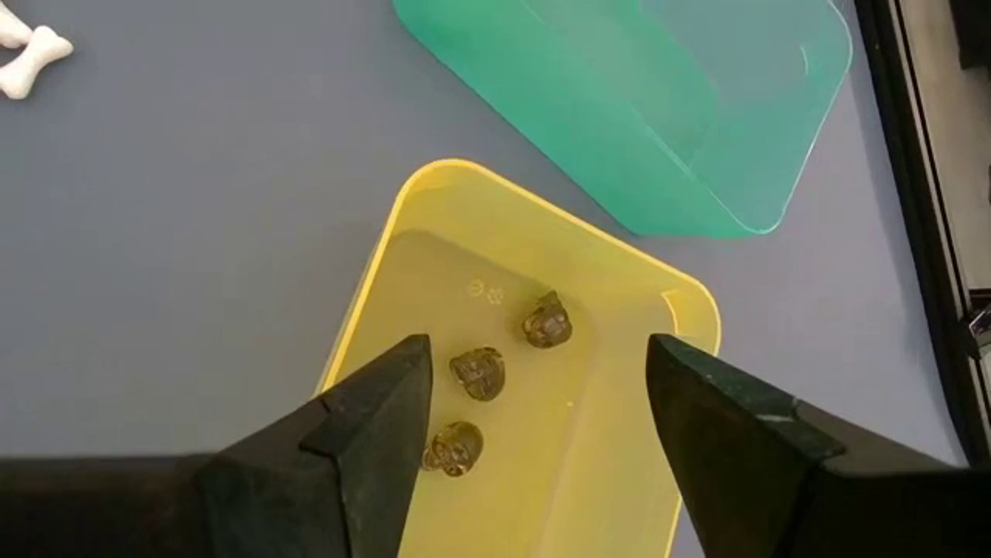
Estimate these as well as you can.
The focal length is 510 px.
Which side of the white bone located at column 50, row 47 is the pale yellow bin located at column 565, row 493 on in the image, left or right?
Right
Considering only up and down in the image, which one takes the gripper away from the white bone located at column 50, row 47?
Down
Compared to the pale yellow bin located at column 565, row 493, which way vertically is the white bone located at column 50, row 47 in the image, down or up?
Up
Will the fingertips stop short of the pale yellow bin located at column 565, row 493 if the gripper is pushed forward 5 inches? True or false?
False
